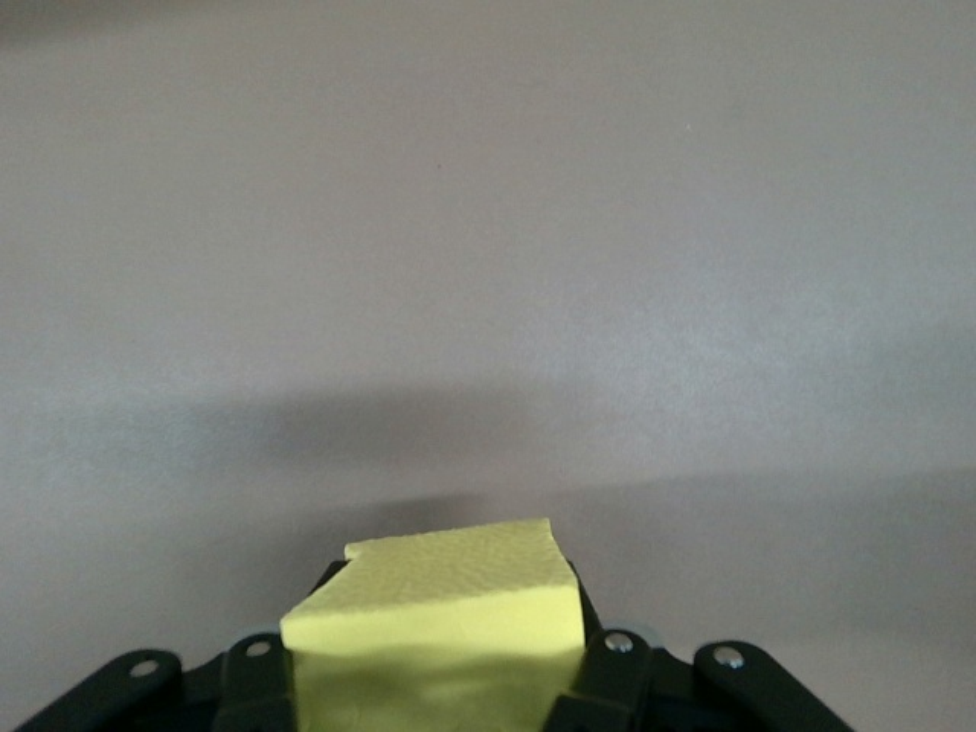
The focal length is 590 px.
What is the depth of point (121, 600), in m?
0.257
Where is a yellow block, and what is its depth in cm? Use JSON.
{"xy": [449, 632], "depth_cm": 11.8}
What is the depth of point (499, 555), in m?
0.144
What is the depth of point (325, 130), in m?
0.261
